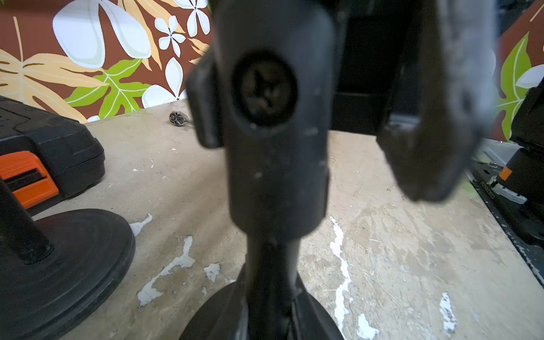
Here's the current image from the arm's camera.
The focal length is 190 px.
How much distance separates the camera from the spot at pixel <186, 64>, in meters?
0.622 meters.
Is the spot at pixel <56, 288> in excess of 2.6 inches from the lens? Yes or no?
Yes
